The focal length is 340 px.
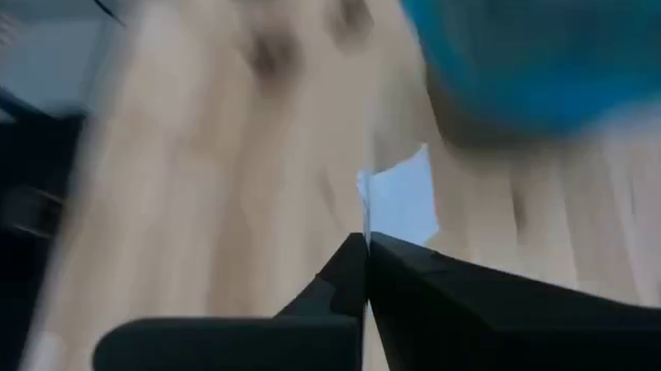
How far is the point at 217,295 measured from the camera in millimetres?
346

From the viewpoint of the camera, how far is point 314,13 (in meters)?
0.448

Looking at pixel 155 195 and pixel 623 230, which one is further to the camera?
pixel 155 195

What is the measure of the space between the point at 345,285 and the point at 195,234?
1.123 ft

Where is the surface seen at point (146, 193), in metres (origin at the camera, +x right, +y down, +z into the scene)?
(-0.221, 0.010, 0.404)

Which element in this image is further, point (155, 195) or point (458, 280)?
point (155, 195)

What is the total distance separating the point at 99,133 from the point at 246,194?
23.9 centimetres

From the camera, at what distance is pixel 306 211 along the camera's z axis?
1.174ft

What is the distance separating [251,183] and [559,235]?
0.310 meters

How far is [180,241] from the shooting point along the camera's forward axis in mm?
374

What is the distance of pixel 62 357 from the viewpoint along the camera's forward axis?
346 millimetres

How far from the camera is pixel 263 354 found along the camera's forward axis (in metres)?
0.035

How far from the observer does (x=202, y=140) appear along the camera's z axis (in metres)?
0.414

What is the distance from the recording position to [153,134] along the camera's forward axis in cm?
43.2

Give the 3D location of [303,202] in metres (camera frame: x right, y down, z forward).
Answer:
(-0.029, 0.018, 0.362)

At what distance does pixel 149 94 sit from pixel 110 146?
0.281ft

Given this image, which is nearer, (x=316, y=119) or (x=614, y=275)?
(x=614, y=275)
